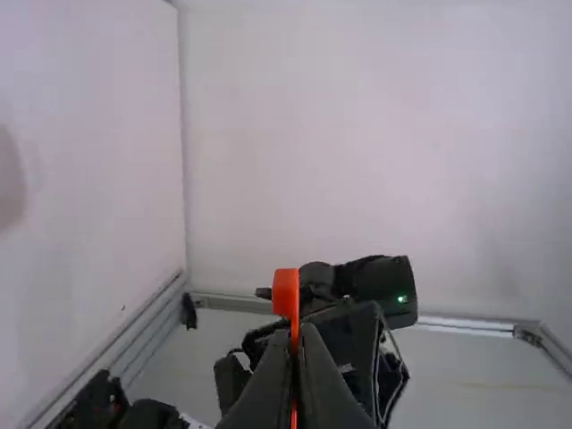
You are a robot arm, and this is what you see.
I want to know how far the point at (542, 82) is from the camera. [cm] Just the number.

82.4

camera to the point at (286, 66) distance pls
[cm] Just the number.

87.5

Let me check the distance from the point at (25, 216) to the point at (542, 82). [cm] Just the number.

106.7

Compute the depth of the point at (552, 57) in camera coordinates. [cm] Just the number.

80.9

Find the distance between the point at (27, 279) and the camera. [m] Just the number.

0.468

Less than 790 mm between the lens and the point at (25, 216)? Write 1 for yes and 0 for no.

1

